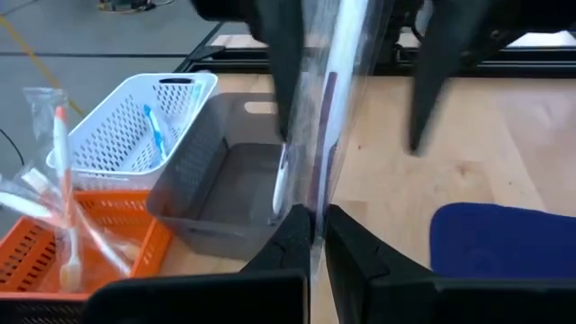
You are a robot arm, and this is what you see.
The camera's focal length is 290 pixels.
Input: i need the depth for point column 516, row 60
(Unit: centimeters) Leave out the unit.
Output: 48.3
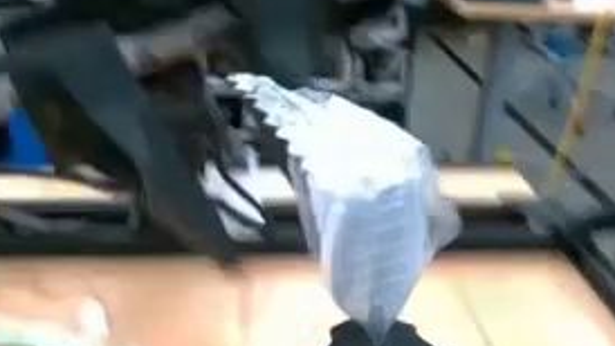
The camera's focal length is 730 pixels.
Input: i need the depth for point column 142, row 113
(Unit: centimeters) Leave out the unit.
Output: 20.7
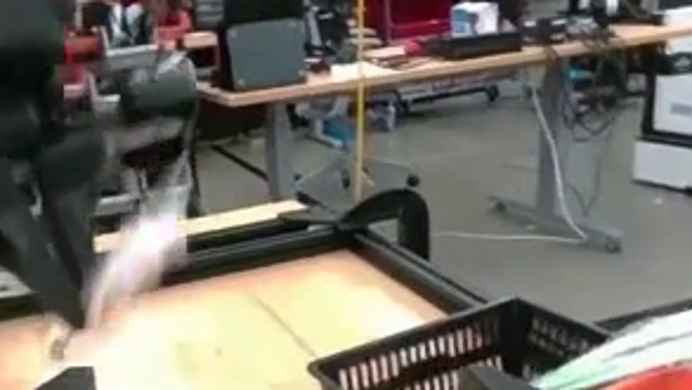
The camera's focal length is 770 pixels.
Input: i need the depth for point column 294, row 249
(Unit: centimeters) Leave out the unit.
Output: 72.0
